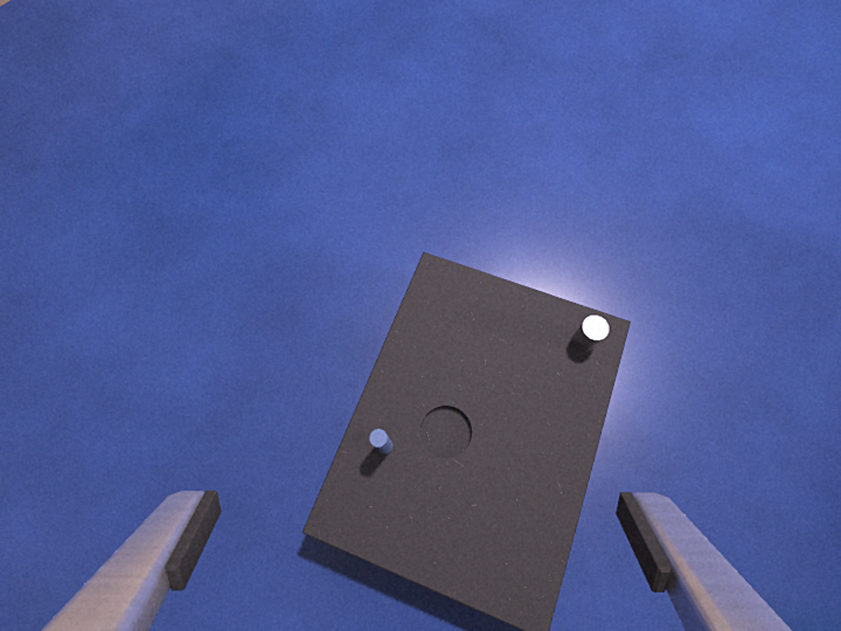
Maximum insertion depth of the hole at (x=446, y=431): 0.3 centimetres
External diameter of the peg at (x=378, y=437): 0.6 centimetres
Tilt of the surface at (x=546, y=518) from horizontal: 0°
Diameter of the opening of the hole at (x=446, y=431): 2.2 centimetres
